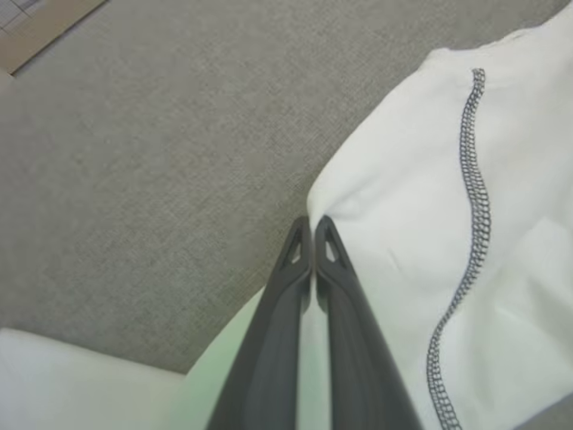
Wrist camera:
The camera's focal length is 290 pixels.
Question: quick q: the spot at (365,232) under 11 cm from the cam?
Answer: no

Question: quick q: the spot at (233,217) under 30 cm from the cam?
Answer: yes

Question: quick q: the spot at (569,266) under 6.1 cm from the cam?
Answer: no

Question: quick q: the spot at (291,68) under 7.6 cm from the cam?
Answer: no

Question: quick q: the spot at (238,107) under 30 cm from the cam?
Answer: yes

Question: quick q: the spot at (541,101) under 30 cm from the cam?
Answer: yes

